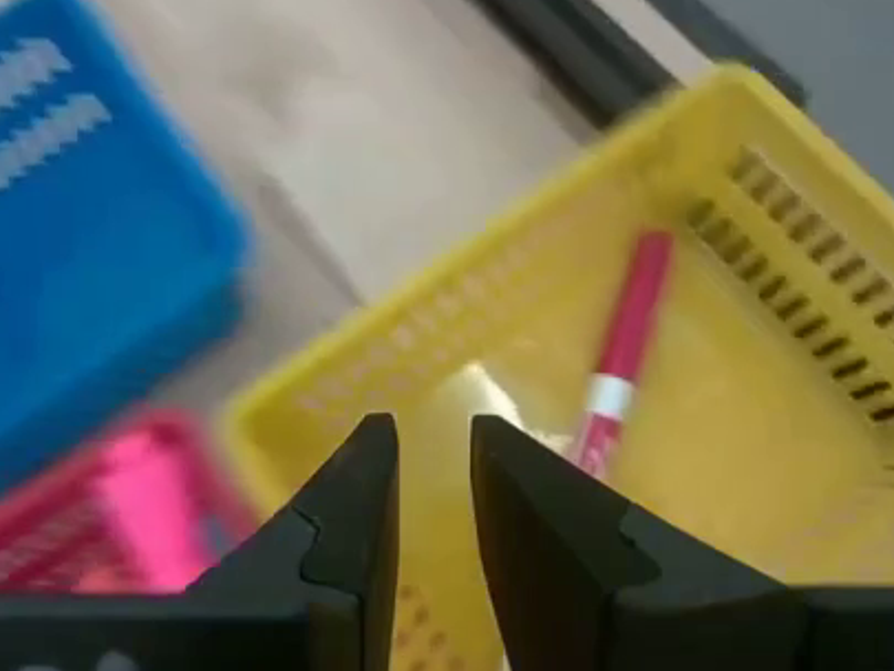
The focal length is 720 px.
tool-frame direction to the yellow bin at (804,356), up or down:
down
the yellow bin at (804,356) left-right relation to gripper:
right
